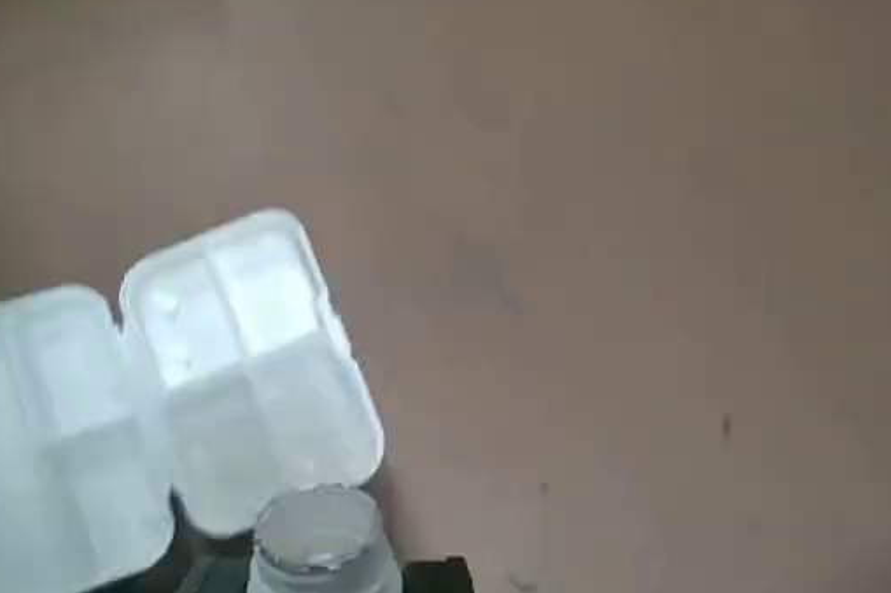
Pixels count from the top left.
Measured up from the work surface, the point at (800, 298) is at 0.00 meters.
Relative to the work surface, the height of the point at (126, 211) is 0.00 meters.
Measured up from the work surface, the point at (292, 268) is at 0.02 meters.
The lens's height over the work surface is 0.26 meters.
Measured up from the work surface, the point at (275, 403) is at 0.02 meters.
